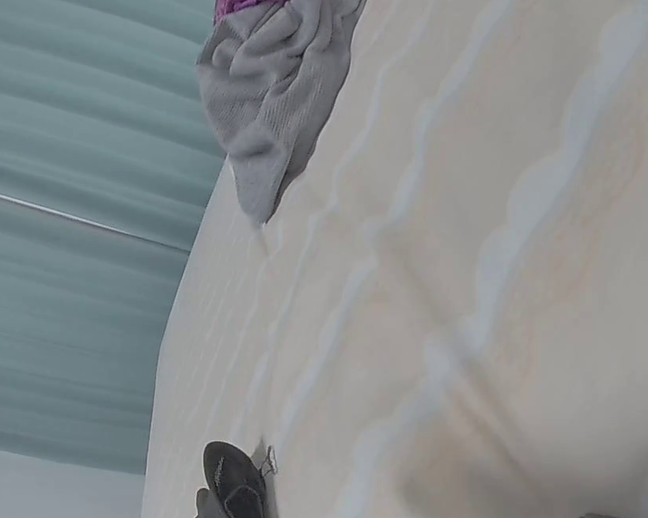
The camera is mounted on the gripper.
depth to the spot at (287,111)	13 inches
the spot at (369,317) depth	7 inches
the spot at (98,203) camera distance	63 inches
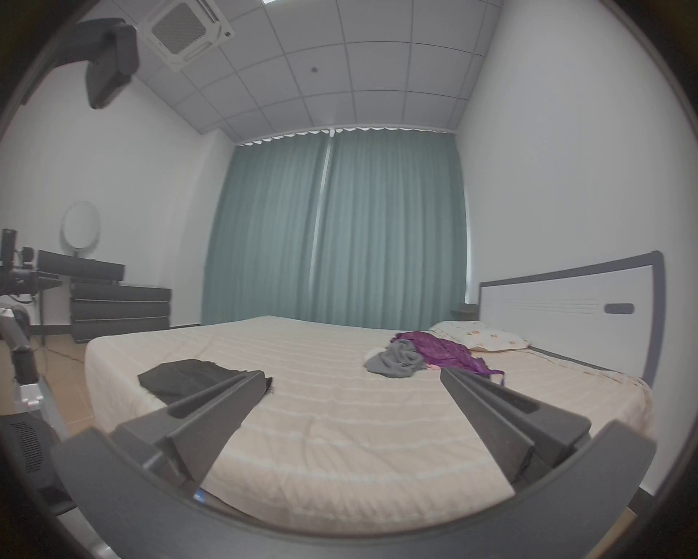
depth to the spot at (295,330)	50 inches
the spot at (296,196) depth	85 inches
the spot at (407,141) camera distance	80 inches
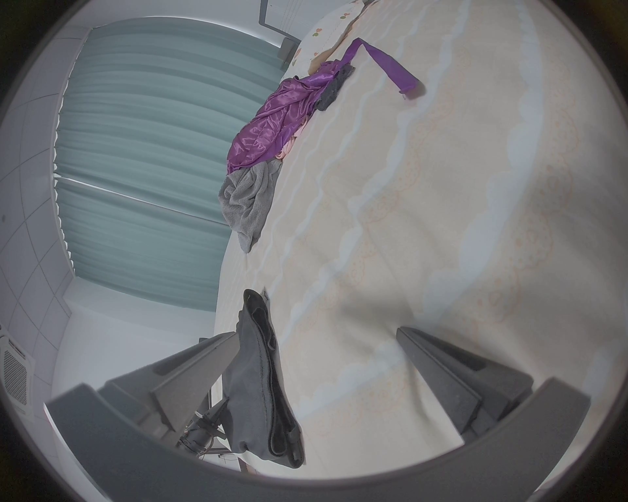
depth to the spot at (159,288)	71 inches
the spot at (368,175) depth	5 inches
the spot at (207,217) camera distance	61 inches
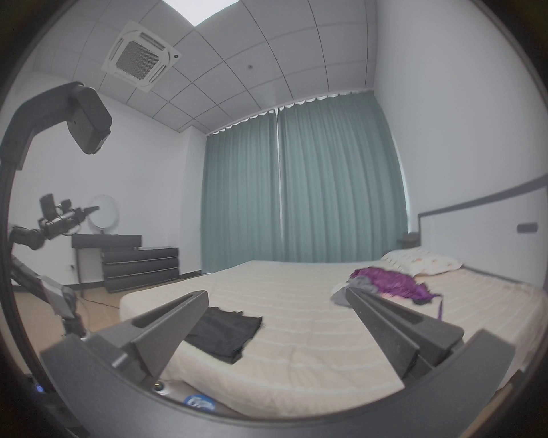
depth to the spot at (281,103)	85 inches
the spot at (197,112) depth	84 inches
the spot at (261,281) camera distance	40 inches
